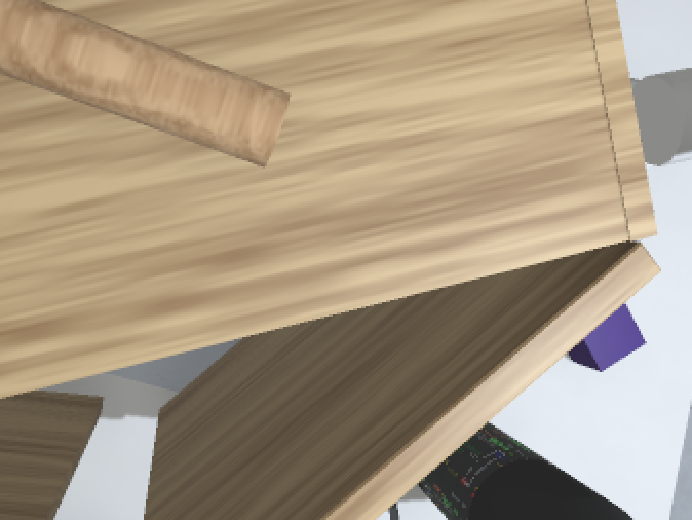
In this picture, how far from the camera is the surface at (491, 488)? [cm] around 53.3 centimetres
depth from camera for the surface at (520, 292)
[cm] around 31.6 centimetres
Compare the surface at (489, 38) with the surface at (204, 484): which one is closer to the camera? the surface at (489, 38)
